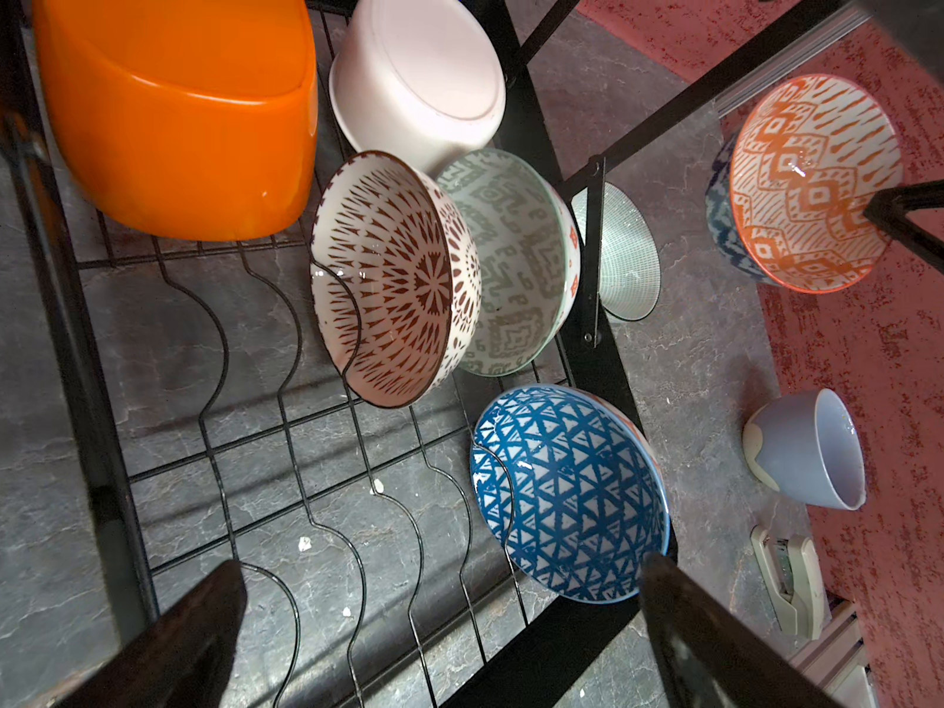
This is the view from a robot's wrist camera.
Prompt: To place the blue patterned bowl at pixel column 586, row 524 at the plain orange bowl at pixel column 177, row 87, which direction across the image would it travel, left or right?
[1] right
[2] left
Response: 2

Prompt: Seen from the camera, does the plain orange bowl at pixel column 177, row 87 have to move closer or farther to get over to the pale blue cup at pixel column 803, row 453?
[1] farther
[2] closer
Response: 1

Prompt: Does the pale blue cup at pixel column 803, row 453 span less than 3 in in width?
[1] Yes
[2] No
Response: 2

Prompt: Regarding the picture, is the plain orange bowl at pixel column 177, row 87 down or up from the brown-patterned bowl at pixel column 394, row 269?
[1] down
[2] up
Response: 2

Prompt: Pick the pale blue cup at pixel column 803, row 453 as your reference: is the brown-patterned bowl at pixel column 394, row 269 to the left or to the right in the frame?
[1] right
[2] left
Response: 2

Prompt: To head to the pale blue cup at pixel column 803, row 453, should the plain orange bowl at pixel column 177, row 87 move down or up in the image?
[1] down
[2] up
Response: 1

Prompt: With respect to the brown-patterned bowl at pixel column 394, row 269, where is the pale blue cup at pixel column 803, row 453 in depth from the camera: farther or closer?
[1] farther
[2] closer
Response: 1

